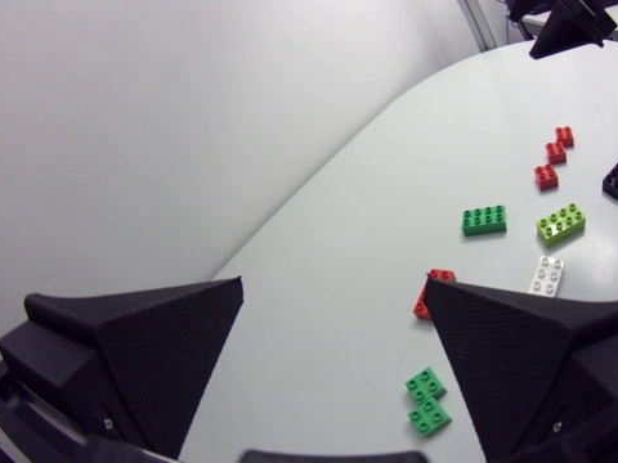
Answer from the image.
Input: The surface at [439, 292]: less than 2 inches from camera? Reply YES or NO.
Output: NO
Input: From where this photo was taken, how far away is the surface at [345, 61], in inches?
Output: About 30 inches
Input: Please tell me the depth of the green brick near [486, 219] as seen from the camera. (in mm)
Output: About 334 millimeters
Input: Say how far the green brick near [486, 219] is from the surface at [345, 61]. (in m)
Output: About 0.68 meters
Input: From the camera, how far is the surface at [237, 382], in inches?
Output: About 17 inches
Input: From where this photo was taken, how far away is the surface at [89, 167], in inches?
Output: About 21 inches
